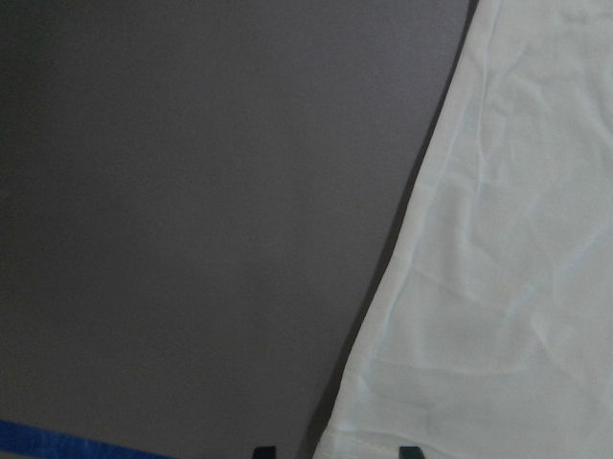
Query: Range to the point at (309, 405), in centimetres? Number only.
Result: 17.6
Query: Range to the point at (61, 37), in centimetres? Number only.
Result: 15.6
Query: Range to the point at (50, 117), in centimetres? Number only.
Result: 15.6
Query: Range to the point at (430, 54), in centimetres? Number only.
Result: 18.8
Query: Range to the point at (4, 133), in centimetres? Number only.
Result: 15.2
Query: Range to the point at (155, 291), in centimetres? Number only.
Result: 16.3
